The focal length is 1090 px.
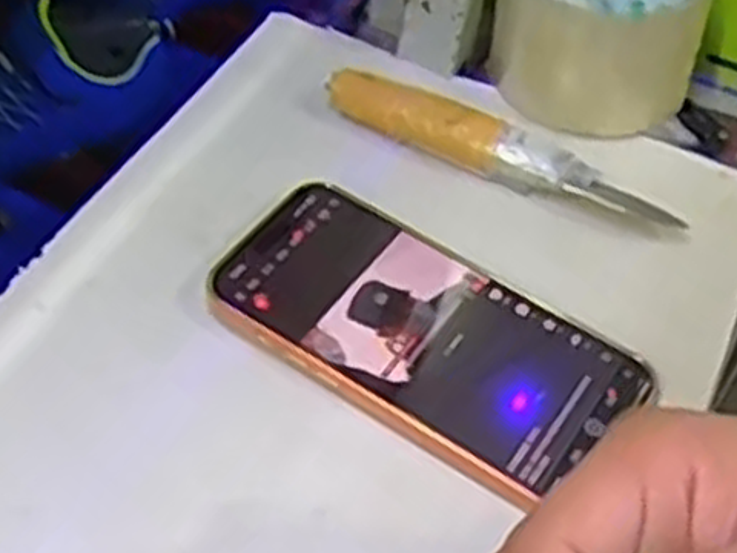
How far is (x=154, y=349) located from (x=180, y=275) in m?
0.034

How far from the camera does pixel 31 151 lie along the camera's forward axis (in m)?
0.541

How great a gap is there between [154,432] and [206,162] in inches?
5.24

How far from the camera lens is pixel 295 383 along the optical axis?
404 millimetres

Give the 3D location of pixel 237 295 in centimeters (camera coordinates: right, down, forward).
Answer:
(-5.0, 0.7, 41.2)

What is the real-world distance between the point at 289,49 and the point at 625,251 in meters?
0.187

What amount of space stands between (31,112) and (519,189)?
0.800ft

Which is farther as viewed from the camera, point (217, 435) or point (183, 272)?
point (183, 272)

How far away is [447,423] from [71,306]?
0.152 meters

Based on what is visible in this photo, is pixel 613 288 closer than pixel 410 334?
No

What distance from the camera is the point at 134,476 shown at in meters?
0.378

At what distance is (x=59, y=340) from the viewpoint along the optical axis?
1.347ft

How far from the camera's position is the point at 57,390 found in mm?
397

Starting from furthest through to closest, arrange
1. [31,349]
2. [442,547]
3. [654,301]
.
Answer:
[654,301], [31,349], [442,547]

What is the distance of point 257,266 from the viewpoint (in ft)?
1.387

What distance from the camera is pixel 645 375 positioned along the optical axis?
0.413 metres

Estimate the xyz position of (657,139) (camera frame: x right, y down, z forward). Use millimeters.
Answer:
(134, -64, 510)

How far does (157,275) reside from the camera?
43.0cm

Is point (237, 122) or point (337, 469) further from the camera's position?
point (237, 122)

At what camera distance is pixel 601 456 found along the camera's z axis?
25.1 centimetres

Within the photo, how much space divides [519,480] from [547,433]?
0.022 m

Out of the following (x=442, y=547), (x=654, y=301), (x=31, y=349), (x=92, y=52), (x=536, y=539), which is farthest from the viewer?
(x=92, y=52)

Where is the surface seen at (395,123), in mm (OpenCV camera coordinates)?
(12, -68, 486)
